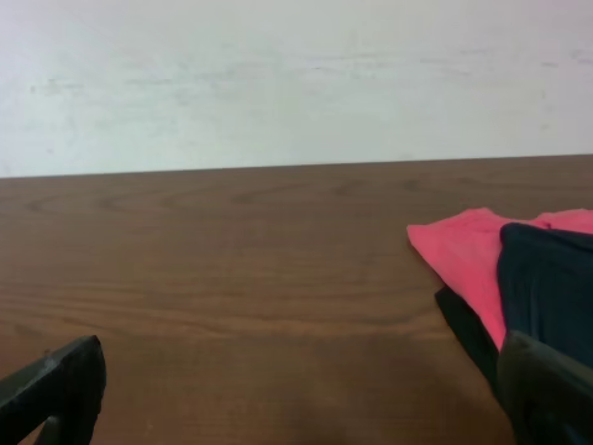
Operator: If I'm looking through this camera, how far away is the coral-red shirt at 468,252?
Robot: around 14.5 inches
Operator: How far into the scene is the spot at pixel 509,162, counting from the camera?
Robot: around 22.1 inches
Operator: Depth to the spot at pixel 219,108, please.
Robot: around 22.5 inches
